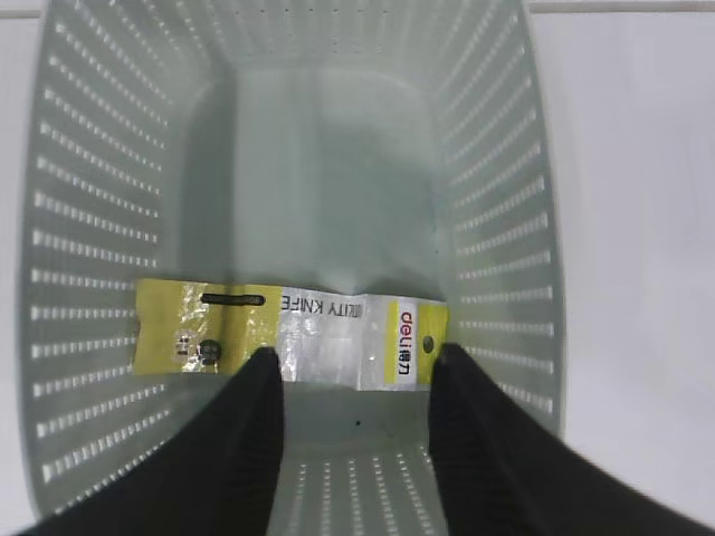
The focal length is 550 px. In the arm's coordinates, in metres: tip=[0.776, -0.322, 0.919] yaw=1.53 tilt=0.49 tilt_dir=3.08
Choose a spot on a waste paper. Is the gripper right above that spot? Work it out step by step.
Waste paper: pixel (292, 328)
Where the gripper would land: (347, 323)
Offset right in the image ≈ -0.023 m
Offset up in the image ≈ -0.001 m
Image right, in the arm's axes = (cos(yaw), sin(yaw)) = (cos(1.53), sin(1.53)) = (0.041, 0.999)
Image up, in the arm's axes = (-sin(yaw), cos(yaw)) = (-0.999, 0.041)
Move = offset right × image right + offset up × image up = -0.023 × (0.041, 0.999) + (-0.001) × (-0.999, 0.041) = (0.000, -0.023) m
New position = tip + move = (0.776, -0.322) + (0.000, -0.023) = (0.776, -0.345) m
Length of the move = √(0.000² + (-0.023)²) = 0.023 m
Lined up (within 0.02 m)? 0.023 ≥ 0.02, so no
